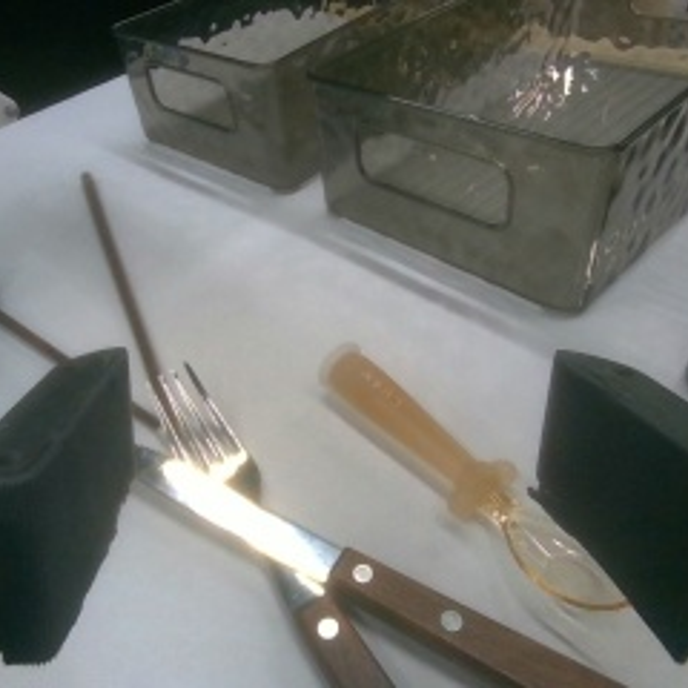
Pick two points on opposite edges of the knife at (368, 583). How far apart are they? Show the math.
Real size ≈ 1.3 cm
Opposite edges: (358, 604), (379, 564)
Apparent size = sqrt((379 - 358)^2 + (604 - 564)^2) = 45 px
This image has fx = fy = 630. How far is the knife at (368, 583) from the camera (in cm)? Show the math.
Depth = focal length * real size / apparent size = 630 * 1.3 / 45 = 18.2 cm
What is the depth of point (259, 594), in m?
0.195
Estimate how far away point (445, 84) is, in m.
0.373
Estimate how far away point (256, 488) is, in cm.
22.4
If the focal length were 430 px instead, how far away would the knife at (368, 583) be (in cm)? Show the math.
Depth = focal length * real size / apparent size = 430 * 1.3 / 45 = 12.4 cm
